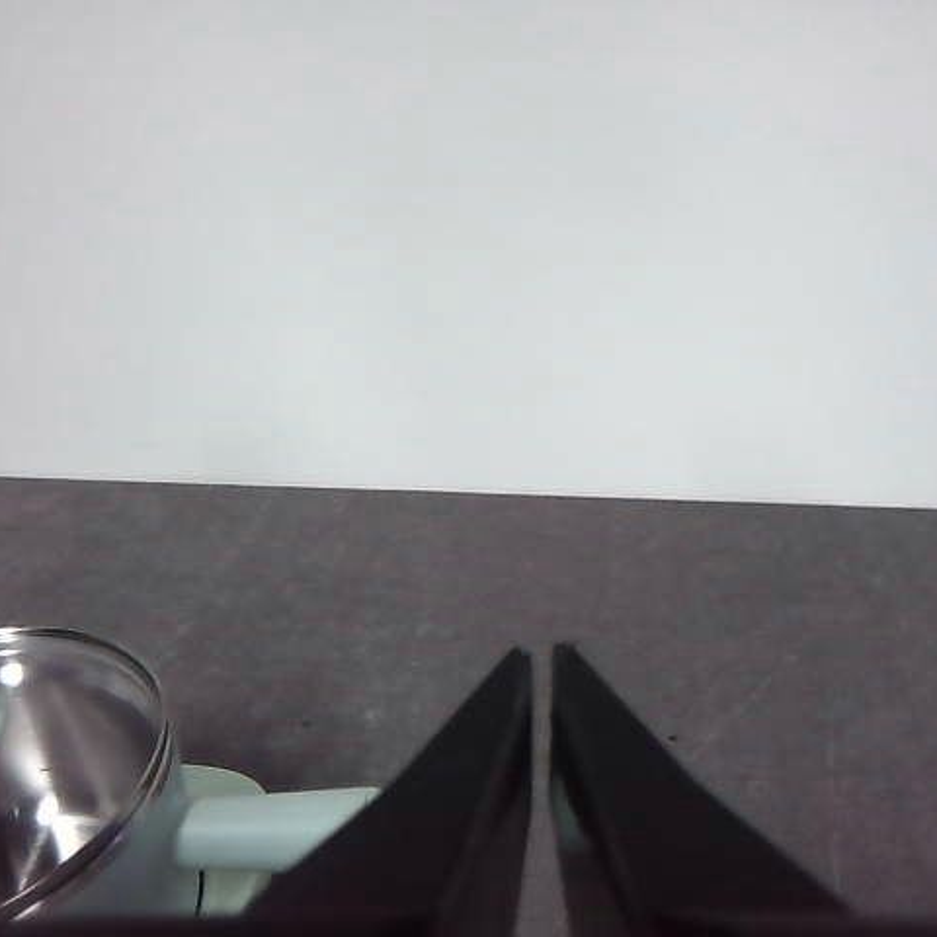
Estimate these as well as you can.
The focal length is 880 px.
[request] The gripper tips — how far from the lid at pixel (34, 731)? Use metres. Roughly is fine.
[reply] 0.34 metres
